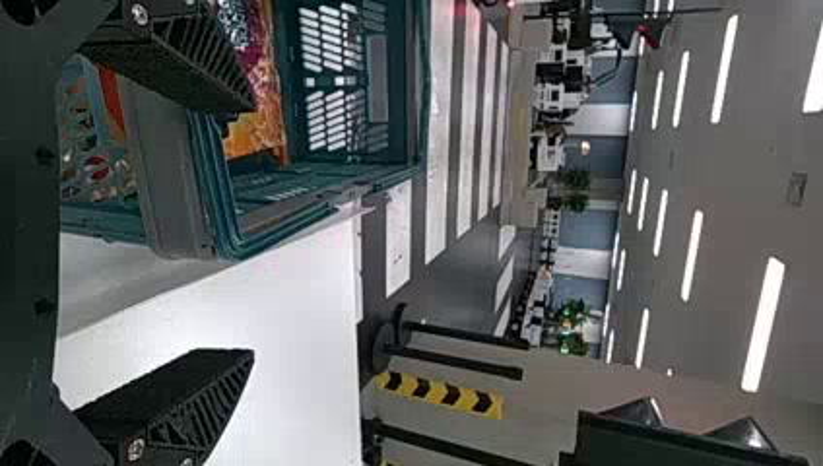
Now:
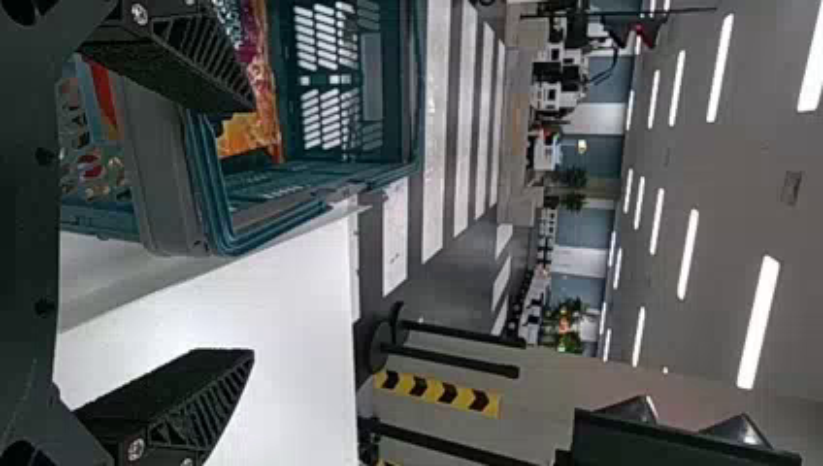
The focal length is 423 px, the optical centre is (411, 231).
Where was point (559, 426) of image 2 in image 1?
[562, 428]
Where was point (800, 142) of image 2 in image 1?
[806, 143]
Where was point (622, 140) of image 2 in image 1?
[625, 141]
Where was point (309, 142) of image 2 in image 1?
[314, 144]
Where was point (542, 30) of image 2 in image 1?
[546, 30]
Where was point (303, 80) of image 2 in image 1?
[309, 82]
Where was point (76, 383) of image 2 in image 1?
[77, 383]
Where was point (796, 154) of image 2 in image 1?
[802, 155]
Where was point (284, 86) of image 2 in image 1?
[289, 88]
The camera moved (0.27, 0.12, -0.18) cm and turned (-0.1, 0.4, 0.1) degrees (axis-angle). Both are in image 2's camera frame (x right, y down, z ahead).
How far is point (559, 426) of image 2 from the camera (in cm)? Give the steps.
Match in image 1: (562, 428)
Lens distortion: small
Corrected for the turn = (562, 428) rotated by (0.1, -0.4, -0.1) degrees = (559, 426)
Parallax in x = 559 − 559 = 0 px, too small to triangulate
Depth ≈ 232.5 cm
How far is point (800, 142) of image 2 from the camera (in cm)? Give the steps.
Match in image 1: (806, 143)
Lens distortion: small
Corrected for the turn = (806, 143) rotated by (0.1, -0.4, -0.1) degrees = (800, 142)
Parallax in x = 800 − 800 = 0 px, too small to triangulate
Depth ≈ 320.5 cm
